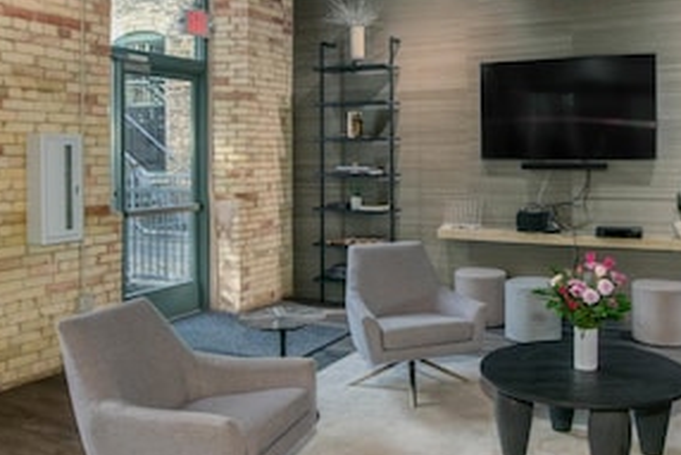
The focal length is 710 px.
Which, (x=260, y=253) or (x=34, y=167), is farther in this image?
(x=260, y=253)

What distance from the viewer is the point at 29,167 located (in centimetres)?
455

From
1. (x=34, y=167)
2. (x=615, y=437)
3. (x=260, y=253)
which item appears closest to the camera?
(x=615, y=437)

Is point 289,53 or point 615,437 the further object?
point 289,53

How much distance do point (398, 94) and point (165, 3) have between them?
219cm

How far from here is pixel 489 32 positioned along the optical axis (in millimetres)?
6002

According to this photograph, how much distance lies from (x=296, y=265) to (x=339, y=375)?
2539 mm

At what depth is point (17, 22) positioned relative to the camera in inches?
173

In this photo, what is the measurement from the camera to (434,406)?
4041mm

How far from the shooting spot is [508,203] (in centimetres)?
606

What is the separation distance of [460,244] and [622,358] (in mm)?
2841

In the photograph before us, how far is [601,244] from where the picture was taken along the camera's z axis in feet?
17.8

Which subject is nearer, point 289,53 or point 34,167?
point 34,167

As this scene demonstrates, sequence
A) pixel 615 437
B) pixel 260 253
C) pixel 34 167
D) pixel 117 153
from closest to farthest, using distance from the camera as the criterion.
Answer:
pixel 615 437 → pixel 34 167 → pixel 117 153 → pixel 260 253

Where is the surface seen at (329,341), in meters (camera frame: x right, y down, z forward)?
(-0.06, 0.83, 5.46)

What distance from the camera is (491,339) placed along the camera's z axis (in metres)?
5.39

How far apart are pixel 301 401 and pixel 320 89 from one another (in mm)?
4209

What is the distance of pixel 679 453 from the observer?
333 cm

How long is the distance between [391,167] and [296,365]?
3.43m

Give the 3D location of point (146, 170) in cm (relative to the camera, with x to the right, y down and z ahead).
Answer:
(-158, -50, 597)

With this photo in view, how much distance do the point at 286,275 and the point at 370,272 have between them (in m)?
2.63

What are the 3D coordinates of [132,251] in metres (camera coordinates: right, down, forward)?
(-1.67, 0.16, 5.98)

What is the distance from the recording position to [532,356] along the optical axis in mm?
3645
